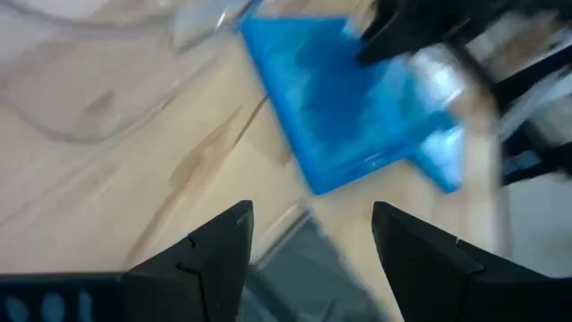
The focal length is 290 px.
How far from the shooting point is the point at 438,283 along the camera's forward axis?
0.223 feet

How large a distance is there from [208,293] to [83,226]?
151 millimetres

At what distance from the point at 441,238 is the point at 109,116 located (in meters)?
0.22

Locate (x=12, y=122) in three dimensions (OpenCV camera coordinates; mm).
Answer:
(-164, -24, 170)

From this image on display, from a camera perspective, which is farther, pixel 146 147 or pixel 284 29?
pixel 284 29

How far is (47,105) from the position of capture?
0.18 meters

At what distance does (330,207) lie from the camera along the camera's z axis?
29.1cm

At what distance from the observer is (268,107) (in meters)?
0.30

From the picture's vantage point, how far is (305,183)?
28.5cm

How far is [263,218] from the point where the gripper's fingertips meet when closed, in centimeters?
13.9

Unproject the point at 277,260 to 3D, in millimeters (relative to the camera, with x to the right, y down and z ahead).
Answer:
(-9, 78, 234)

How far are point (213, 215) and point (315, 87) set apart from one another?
0.18m

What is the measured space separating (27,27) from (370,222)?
1.090 feet

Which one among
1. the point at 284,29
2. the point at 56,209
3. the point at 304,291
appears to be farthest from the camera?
the point at 284,29

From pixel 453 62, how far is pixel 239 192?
0.52 m

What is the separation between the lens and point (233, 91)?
0.28m

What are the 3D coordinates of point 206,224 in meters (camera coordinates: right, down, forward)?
(-0.024, 0.017, 0.083)

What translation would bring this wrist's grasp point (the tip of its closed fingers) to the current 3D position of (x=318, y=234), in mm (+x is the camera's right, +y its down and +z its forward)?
(18, 46, 158)

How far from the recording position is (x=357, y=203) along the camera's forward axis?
12.40 inches

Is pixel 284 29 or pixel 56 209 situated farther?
pixel 284 29

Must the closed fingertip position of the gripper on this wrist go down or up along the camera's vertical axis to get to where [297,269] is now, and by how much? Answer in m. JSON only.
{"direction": "down", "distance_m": 0.069}

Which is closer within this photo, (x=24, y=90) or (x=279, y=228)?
(x=24, y=90)

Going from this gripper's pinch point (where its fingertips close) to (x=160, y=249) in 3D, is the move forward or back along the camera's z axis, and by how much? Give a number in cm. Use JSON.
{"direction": "forward", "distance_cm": 7.9}

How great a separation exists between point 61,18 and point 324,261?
28.4 centimetres

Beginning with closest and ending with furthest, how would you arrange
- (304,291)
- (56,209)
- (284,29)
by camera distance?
(56,209)
(304,291)
(284,29)

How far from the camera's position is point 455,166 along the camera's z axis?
414mm

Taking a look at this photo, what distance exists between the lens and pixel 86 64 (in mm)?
208
